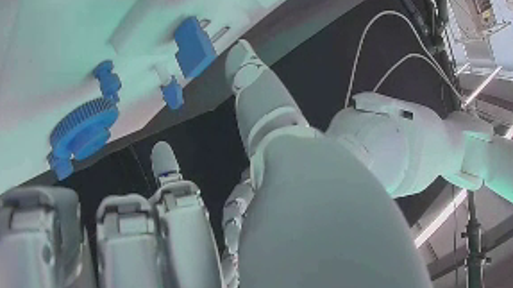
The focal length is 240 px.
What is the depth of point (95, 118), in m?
0.167
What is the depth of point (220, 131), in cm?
95.6
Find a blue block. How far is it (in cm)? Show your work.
Position in the image: (193, 54)
Endpoints: (177, 54), (207, 39)
Apparent size = √((207 − 177)² + (54 − 39)²) = 34 px
Actual size ≈ 2.1 cm
Distance = focal length × actual size / apparent size = 240 × 2.1 / 34 = 14.8 cm
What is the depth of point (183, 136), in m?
0.962
